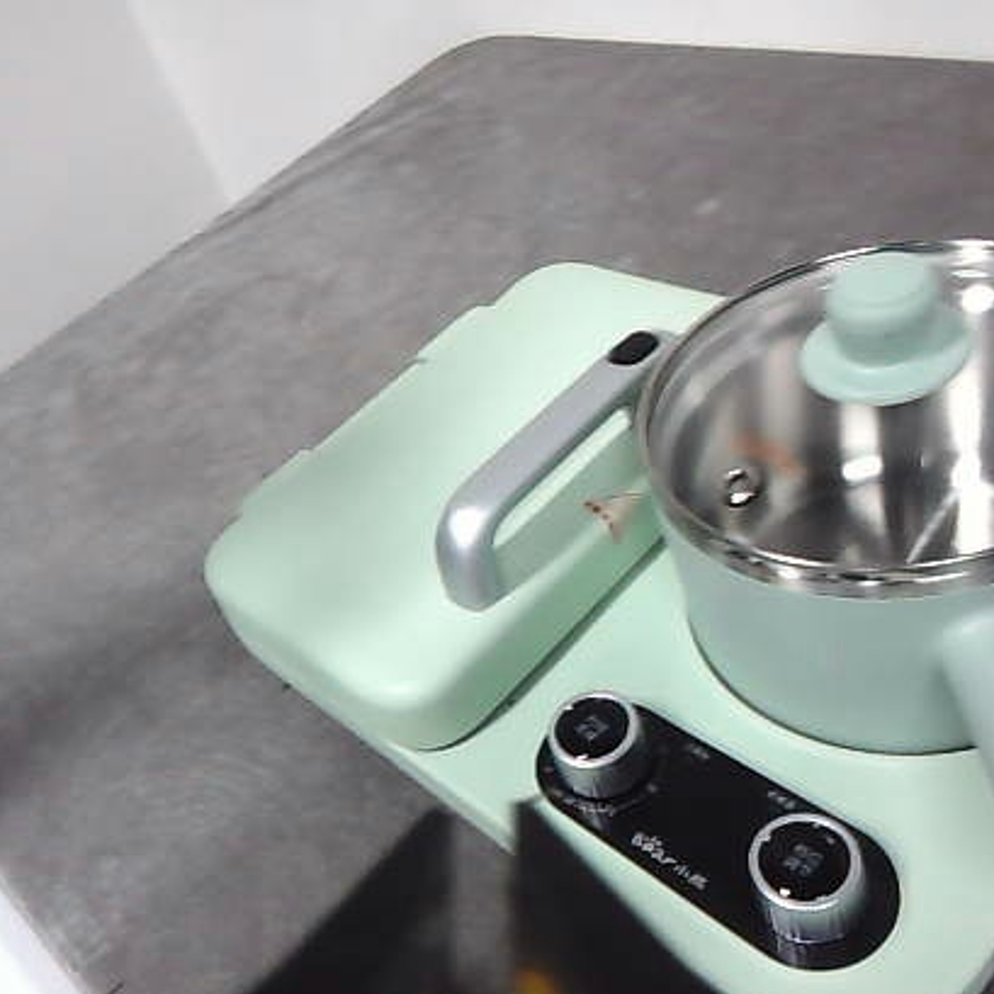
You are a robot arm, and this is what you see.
Is the steamer located at column 895, row 586 located at the right of the gripper, in this picture? Return a boolean. True
Give me the depth of the steamer located at column 895, row 586. (in centimeters) No need to be exact. It's about 30 cm away.
